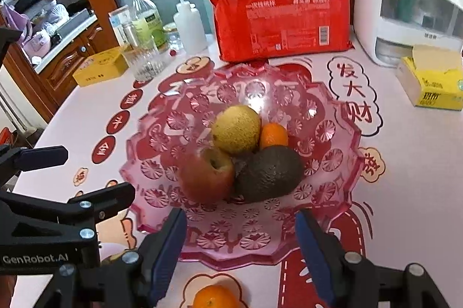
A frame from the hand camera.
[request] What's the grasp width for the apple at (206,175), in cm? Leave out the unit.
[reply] 6.2
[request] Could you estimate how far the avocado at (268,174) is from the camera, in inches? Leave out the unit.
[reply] 9.2
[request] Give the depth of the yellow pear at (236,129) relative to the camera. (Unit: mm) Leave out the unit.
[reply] 260
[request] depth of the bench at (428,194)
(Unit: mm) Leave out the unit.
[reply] 233
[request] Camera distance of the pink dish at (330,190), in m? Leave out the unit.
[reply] 0.213
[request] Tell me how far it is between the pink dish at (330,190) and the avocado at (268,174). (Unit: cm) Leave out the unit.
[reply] 6.6
